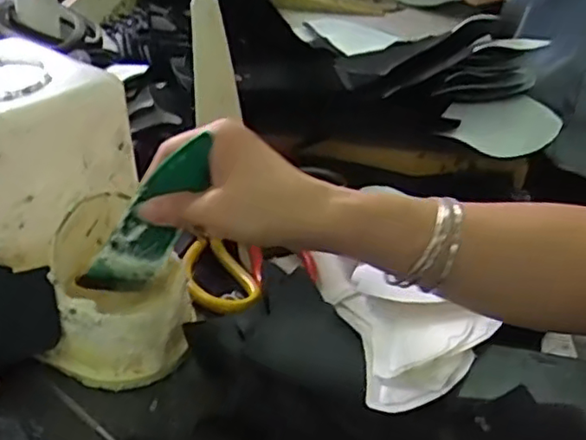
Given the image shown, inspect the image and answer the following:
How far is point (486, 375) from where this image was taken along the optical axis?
464 mm

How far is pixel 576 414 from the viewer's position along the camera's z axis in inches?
17.64

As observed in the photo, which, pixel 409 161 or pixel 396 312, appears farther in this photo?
pixel 409 161

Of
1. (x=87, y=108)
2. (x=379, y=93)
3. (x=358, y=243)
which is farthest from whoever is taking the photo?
(x=379, y=93)

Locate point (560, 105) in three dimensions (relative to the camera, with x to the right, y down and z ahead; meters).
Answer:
(0.373, -0.160, 0.934)

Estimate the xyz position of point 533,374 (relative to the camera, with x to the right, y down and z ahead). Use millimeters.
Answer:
(170, 110, 474)

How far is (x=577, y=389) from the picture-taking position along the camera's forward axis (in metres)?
0.466

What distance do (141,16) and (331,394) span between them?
567mm

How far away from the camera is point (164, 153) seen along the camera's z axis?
405mm

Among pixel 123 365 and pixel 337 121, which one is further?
pixel 337 121

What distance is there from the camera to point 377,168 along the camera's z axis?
0.696 m

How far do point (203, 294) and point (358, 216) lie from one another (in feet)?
0.558

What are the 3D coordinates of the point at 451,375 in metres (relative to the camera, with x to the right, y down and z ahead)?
(0.107, 0.105, 0.448)

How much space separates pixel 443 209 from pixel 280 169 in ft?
0.344

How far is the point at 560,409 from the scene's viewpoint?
17.69 inches

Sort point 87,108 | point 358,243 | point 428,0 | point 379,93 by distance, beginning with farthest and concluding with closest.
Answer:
point 428,0 > point 379,93 > point 87,108 > point 358,243

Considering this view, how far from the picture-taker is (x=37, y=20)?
1.927 feet

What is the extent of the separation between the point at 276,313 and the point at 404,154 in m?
0.286

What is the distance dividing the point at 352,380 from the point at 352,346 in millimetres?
35

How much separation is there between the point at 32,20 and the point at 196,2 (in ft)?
0.630

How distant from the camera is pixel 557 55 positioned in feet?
2.744

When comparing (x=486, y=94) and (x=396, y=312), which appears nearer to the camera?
(x=396, y=312)

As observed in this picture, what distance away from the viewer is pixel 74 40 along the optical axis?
1.951ft
